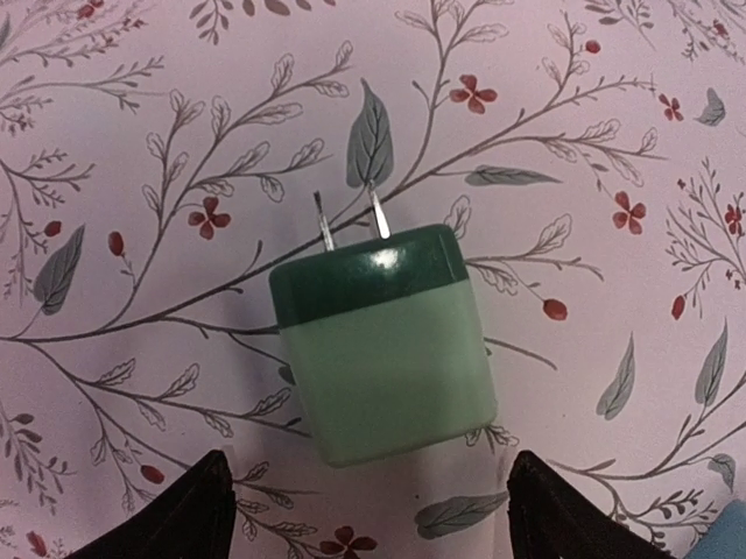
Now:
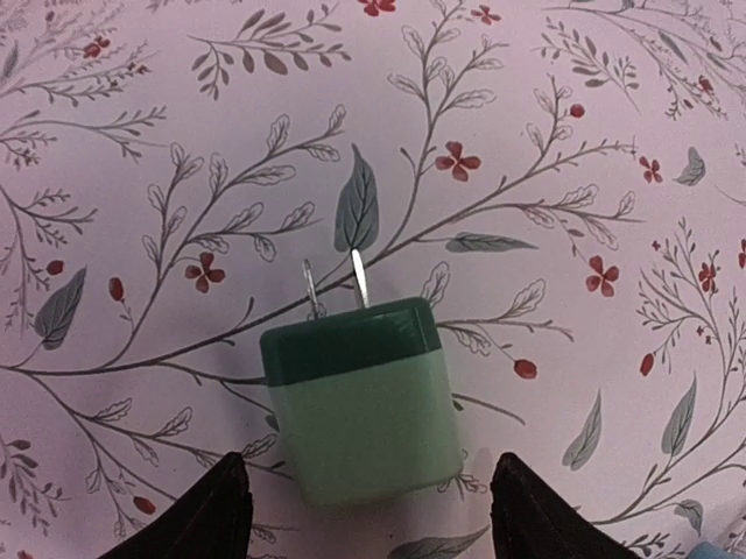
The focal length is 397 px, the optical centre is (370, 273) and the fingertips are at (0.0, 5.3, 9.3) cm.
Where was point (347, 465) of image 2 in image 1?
[369, 413]
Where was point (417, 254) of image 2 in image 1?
[436, 188]
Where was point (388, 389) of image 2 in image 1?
[411, 326]
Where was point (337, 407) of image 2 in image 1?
[356, 347]
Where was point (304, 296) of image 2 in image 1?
[316, 236]
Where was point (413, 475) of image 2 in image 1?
[439, 426]
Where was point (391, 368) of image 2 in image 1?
[413, 302]
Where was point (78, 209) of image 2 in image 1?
[75, 166]
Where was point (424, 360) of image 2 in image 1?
[451, 292]
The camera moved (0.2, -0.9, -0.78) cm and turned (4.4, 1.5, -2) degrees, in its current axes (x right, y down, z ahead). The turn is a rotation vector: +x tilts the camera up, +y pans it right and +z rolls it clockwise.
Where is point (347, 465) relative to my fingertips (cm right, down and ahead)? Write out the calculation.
Match in image 1: (369, 413)
Lens distortion: too large to triangulate
Depth by eye ≈ 8.1 cm
Right of the camera ≈ -0.5 cm
Down from the camera ≈ 4.2 cm
Offset = (right, down, depth) − fingertips = (-0.5, 4.2, 8.1) − (0.0, 5.3, 9.3) = (-0.5, -1.1, -1.2) cm
Would the fingertips close on that exact spot? maybe
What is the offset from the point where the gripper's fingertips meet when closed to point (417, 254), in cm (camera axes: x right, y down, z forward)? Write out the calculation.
Match in image 1: (436, 188)
Lens distortion: small
Without the rotation = (436, 188) rotated by (-4.4, -1.5, 2) degrees = (427, 222)
Parallax in y = 222 − 254 = -32 px
Pixels from centre = 222 − 273 = -51 px
Depth = (focal length × move down − pixels from centre × move ahead) ÷ parallax = (397 × (-0.9) − (-51) × (-0.78)) ÷ (-32) = (-357.3 − 39.78) ÷ (-32) = -397.08 ÷ (-32) = 12.4 cm
Right of the camera = (x − centre x) × depth ÷ focal length = (417 − 370) × 12.4 ÷ 397 = 1.5 cm
Down from the camera = (y − centre y) × depth ÷ focal length = (254 − 273) × 12.4 ÷ 397 = -0.6 cm
Offset = (right, down, depth) − fingertips = (1.5, -0.6, 12.4) − (0.0, 5.3, 9.3) = (1.5, -5.9, 3.1) cm
Would the fingertips close on that exact spot? no
